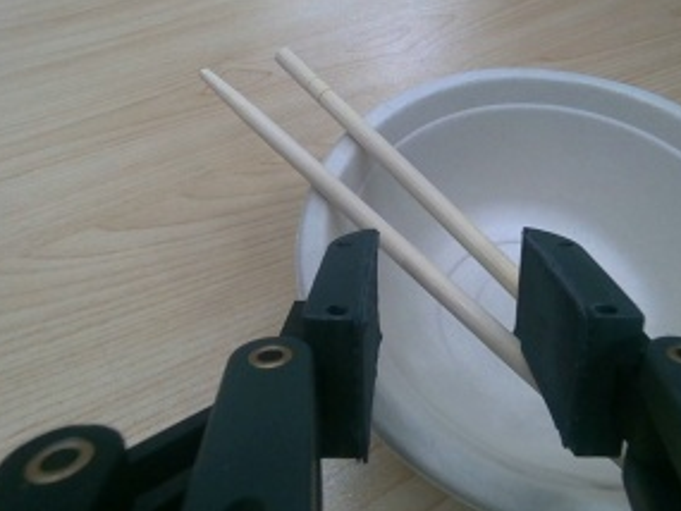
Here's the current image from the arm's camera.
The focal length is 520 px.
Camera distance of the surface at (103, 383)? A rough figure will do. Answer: 6 in
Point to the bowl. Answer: (632, 254)
